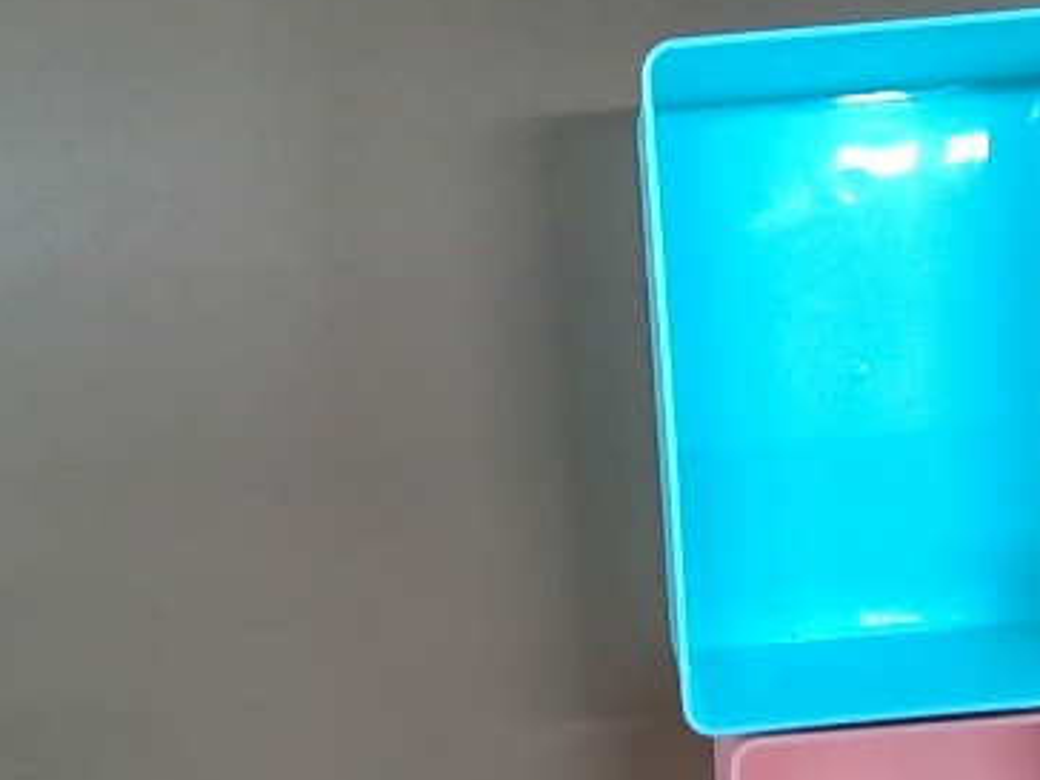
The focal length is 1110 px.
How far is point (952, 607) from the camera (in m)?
0.615
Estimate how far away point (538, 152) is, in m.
0.589
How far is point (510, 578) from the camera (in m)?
0.617
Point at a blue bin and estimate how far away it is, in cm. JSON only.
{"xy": [915, 224], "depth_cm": 59.1}
